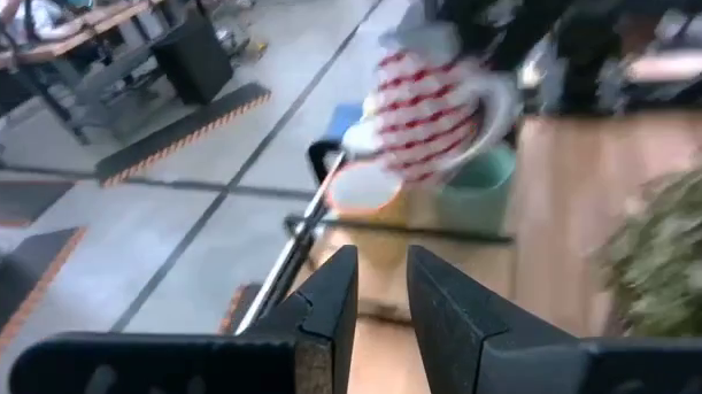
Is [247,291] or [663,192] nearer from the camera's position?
[663,192]

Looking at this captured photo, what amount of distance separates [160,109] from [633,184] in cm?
393.5

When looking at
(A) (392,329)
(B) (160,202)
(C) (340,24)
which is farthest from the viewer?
(C) (340,24)

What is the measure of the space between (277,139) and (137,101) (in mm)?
2045

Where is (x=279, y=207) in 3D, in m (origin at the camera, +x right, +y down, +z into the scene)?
(-0.393, 0.057, 2.063)

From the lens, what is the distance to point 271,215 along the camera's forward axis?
2.030 m

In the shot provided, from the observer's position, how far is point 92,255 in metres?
2.177

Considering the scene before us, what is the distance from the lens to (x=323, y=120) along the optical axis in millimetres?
2681

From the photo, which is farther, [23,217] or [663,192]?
[23,217]

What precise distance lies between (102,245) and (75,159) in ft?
5.040

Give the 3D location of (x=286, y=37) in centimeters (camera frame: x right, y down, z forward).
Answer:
(-74.9, -185.9, 432.4)

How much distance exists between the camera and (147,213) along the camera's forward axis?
235.4 centimetres

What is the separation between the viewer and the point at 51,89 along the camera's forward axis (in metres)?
3.382

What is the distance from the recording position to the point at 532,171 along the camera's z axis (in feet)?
1.861

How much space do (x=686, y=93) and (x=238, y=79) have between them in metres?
3.674

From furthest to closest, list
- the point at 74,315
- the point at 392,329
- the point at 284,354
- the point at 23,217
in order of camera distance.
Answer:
the point at 23,217, the point at 74,315, the point at 392,329, the point at 284,354

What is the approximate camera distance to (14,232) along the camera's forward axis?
8.498 feet

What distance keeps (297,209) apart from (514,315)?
1.980m

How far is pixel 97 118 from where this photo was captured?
3362 mm

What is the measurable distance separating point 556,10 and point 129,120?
412.3 centimetres

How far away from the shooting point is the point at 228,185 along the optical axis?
2.359 metres

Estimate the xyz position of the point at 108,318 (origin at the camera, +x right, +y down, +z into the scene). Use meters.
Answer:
(-1.163, 0.584, 1.772)

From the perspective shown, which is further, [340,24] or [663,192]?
[340,24]
